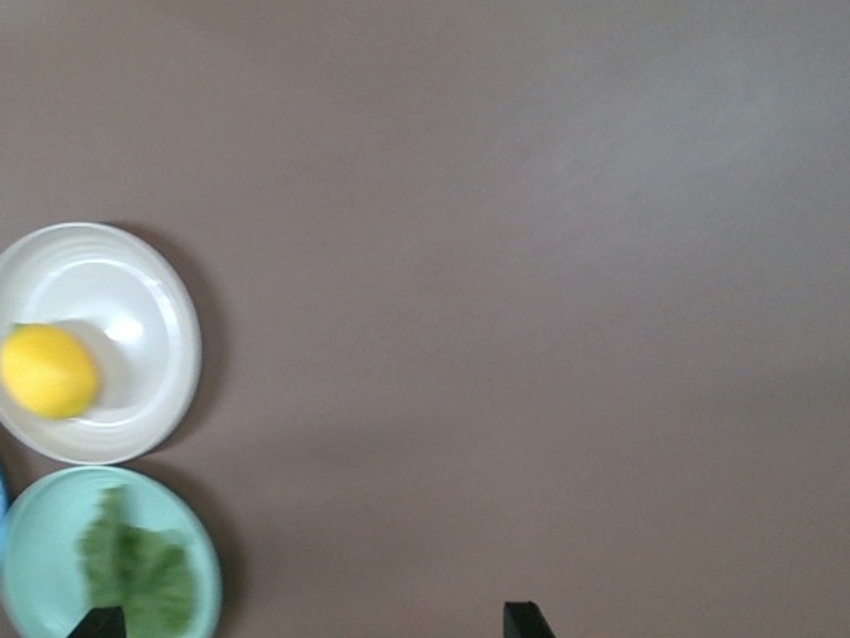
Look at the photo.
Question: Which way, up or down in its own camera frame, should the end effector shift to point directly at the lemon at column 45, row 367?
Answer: It has to go up to point at the lemon at column 45, row 367.

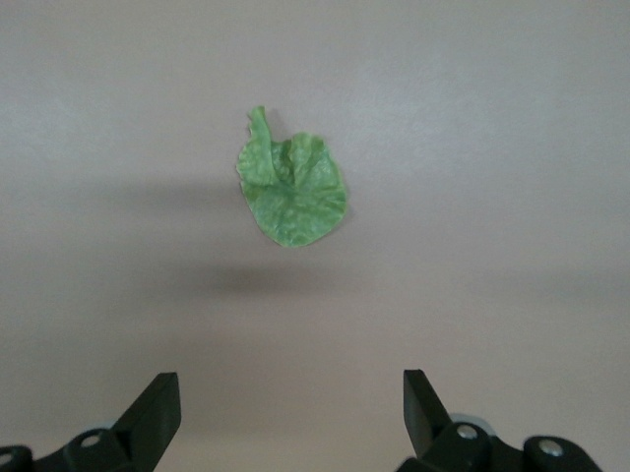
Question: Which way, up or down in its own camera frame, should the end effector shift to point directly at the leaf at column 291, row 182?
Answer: It has to go up to point at the leaf at column 291, row 182.

